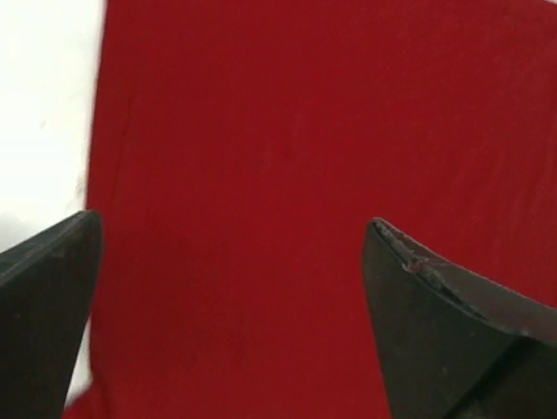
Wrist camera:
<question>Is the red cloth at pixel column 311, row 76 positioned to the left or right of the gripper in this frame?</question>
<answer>right</answer>
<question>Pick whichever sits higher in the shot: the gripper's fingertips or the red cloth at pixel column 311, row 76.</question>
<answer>the red cloth at pixel column 311, row 76</answer>
